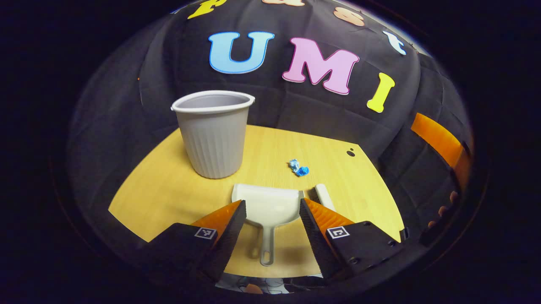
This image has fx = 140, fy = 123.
Depth to point x=348, y=201, please. Use centimetres. Answer: 39 centimetres
At what distance from the camera does point x=297, y=251 appear (centimetres)? Answer: 24 centimetres
Length of the straight line joining point x=272, y=223 and point x=348, y=201 (centimetres)? Answer: 28 centimetres
